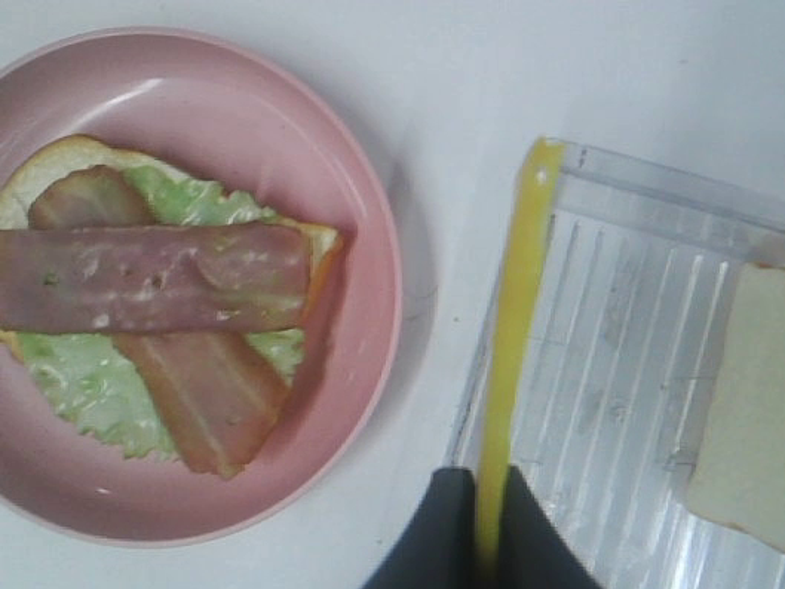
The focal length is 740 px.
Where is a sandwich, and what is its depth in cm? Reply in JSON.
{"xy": [159, 293], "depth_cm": 29.0}
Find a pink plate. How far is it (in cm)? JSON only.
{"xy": [186, 97], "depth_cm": 31.6}
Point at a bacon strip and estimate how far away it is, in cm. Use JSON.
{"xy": [218, 393], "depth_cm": 29.1}
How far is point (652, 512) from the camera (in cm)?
31.8
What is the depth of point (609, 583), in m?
0.318
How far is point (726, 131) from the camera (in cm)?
32.0
